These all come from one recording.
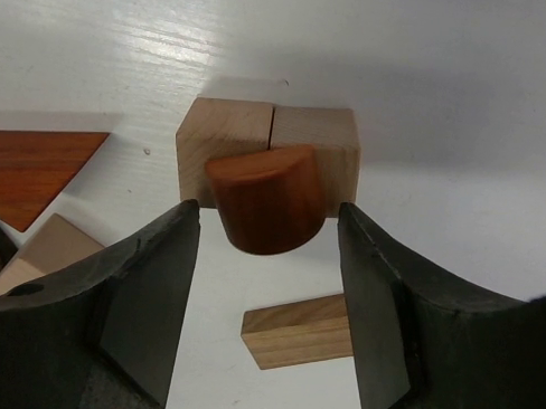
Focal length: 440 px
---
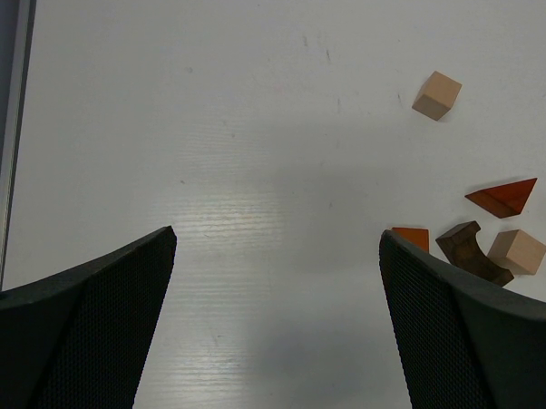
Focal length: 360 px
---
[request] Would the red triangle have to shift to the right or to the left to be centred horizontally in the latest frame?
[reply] Left.
